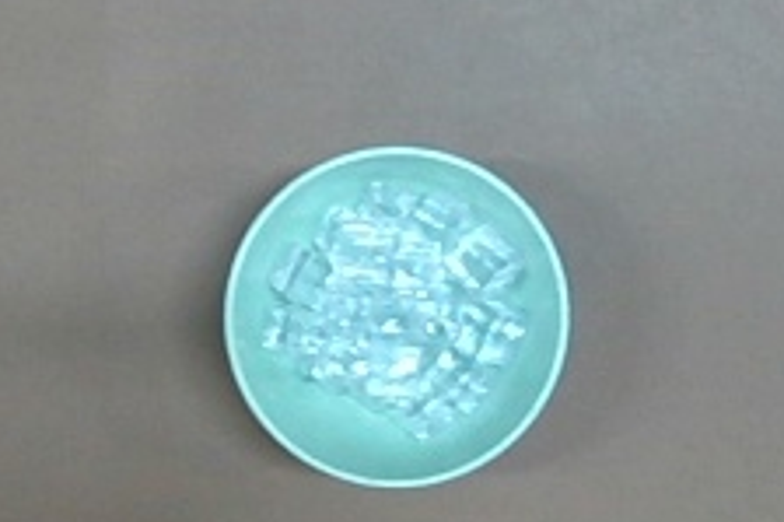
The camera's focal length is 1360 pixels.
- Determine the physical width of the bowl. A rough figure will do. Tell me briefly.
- Looks like 14 cm.
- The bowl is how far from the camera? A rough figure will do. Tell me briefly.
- About 56 cm.
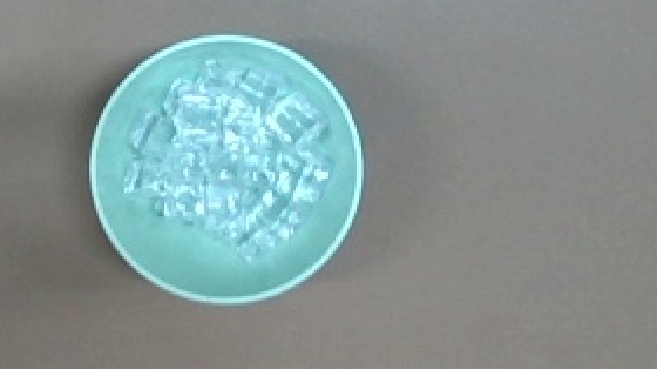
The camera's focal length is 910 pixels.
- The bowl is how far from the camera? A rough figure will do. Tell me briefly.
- About 48 cm.
